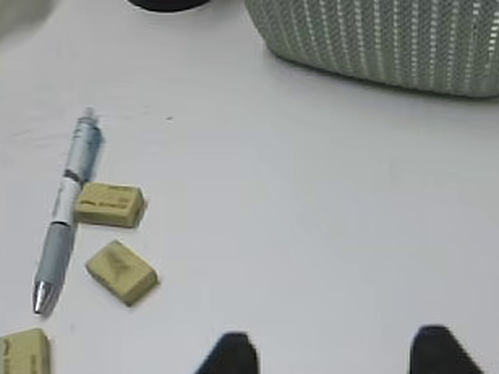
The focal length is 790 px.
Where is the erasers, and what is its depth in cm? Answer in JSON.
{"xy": [125, 271], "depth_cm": 40.0}
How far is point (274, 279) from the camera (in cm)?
40.4
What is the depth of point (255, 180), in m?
0.446
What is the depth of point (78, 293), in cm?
40.6
